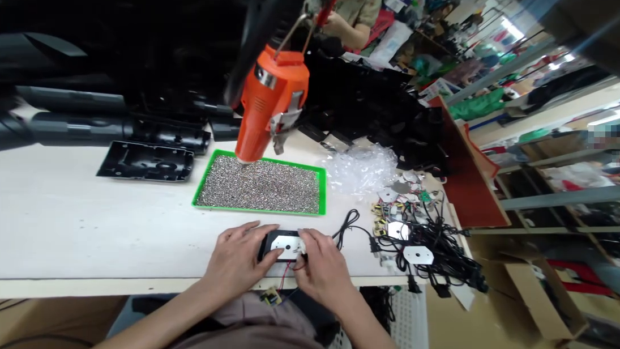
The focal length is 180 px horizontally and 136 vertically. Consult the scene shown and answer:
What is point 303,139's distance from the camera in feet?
1.70

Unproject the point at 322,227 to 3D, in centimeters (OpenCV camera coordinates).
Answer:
(2.9, 15.5, 41.2)

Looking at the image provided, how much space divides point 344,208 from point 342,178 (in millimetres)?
97

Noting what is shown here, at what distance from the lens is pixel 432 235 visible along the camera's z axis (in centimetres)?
46.6

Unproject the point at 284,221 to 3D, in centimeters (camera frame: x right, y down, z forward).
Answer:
(-5.2, 12.9, 38.4)

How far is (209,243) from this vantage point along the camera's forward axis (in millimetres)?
319

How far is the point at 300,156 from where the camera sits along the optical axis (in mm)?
497

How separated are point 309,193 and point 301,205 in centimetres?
4.2

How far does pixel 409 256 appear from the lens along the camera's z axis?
0.43m

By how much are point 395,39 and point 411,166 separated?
3.57 meters

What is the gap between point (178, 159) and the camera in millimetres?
360

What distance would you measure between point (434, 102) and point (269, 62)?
1.07m

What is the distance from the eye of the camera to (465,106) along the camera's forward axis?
2600 millimetres

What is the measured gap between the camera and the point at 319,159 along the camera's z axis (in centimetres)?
48.6

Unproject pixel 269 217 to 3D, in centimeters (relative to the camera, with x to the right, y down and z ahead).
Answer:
(-8.2, 11.6, 37.9)

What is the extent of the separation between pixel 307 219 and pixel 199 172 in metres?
0.26

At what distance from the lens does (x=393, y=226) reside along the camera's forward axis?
48.4 centimetres
